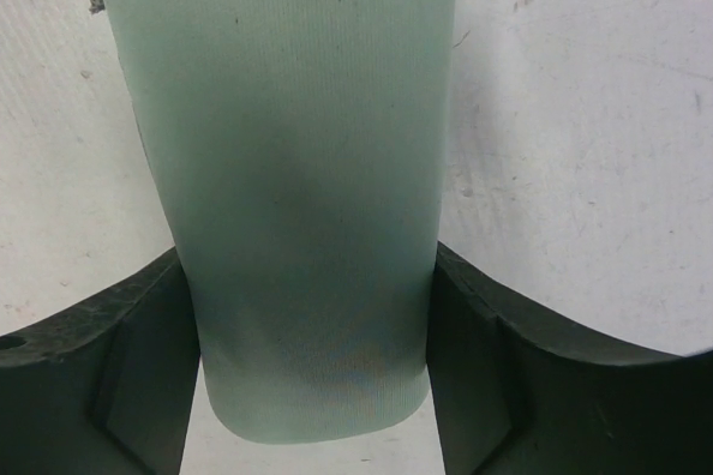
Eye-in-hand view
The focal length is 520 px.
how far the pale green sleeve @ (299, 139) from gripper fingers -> about 2.4 in
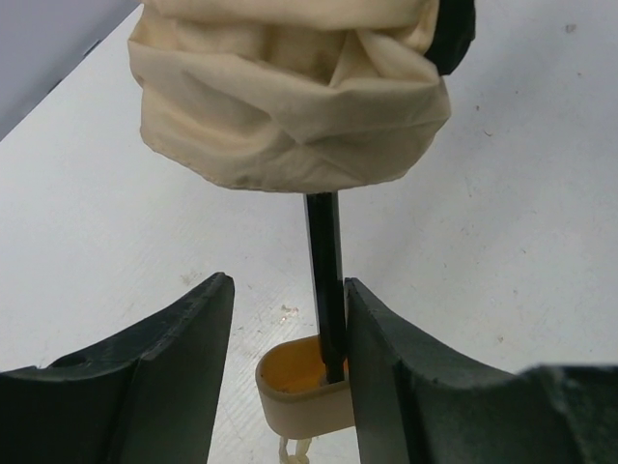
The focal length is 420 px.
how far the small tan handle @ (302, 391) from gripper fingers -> about 1.4 in
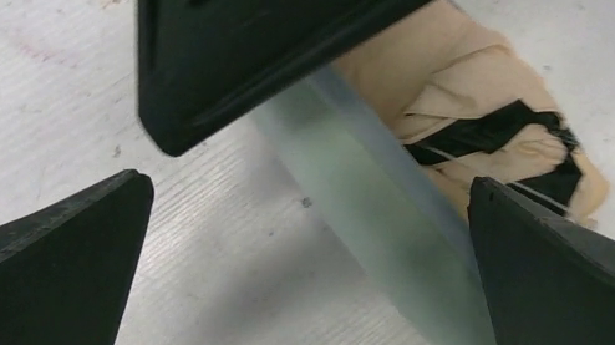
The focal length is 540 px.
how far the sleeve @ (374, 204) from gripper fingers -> about 0.8 in
